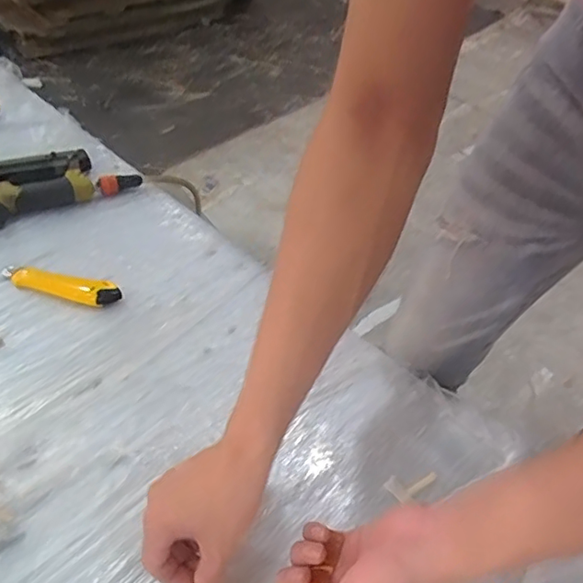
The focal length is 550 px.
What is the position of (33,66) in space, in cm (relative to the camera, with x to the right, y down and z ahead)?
(-101.0, -85.2, 224.7)

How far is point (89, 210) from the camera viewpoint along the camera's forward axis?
81.6 centimetres

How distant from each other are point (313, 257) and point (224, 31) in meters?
2.628

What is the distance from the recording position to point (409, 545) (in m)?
0.333

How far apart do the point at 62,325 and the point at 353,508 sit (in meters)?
0.396

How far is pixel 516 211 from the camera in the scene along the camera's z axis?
22.68 inches

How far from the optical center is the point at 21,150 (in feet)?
2.860

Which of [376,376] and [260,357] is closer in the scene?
[260,357]

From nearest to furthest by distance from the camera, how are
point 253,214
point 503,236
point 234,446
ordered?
point 234,446
point 503,236
point 253,214

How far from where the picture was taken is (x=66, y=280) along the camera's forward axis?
69.6cm

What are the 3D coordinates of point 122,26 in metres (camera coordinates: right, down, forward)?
(-0.731, -1.098, 2.531)

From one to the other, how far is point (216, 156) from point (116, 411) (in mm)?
1548

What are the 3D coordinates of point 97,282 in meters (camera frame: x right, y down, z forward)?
(-0.242, -0.009, 0.677)

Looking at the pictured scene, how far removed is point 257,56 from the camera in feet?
8.765

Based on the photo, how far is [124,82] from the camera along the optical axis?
2349mm

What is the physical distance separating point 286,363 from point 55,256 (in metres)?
0.471

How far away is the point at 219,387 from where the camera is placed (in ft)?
1.980

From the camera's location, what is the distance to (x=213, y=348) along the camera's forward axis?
0.652m

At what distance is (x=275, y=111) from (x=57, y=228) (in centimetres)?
165.9

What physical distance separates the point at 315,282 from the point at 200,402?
255mm

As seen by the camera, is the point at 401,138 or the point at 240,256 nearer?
the point at 401,138

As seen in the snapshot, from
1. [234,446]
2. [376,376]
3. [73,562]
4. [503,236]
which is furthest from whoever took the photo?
[376,376]
